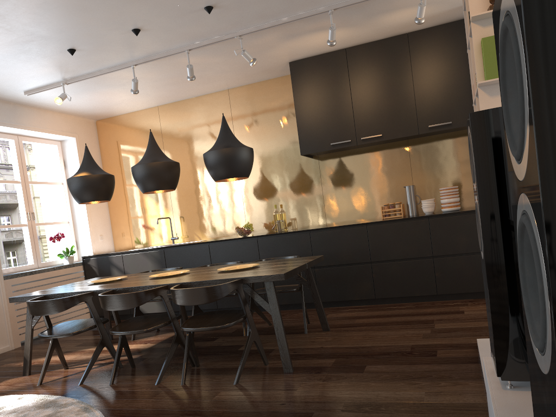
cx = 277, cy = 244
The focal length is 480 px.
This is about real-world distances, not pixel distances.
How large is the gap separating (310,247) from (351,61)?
6.77 ft

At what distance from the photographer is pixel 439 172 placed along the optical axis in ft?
17.8

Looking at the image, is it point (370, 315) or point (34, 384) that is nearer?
point (34, 384)

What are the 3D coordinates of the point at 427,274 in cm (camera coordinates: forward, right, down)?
(491, 152, 31)

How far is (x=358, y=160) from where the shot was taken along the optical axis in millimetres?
5725

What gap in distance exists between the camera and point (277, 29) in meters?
4.44

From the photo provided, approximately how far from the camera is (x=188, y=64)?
467 cm

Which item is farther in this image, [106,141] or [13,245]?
[13,245]

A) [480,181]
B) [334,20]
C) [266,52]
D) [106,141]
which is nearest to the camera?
[480,181]

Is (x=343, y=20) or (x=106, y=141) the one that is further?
(x=106, y=141)

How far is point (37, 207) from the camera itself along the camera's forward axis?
5601 centimetres

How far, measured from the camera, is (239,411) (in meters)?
2.70

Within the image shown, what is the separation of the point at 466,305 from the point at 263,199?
2809 mm

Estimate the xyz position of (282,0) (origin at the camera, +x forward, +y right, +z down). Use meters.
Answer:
(3.88, 0.03, -1.97)

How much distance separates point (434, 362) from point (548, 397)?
262cm

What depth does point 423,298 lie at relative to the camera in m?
4.98

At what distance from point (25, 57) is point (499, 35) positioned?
470cm

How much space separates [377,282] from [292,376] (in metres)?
2.18

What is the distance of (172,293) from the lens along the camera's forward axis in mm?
3240

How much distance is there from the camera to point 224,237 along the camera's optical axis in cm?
642

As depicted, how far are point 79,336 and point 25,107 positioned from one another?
282 centimetres

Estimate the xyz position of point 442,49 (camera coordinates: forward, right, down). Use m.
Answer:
(4.87, 1.67, -1.98)

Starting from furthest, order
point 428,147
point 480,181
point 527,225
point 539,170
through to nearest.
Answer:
point 428,147, point 480,181, point 527,225, point 539,170
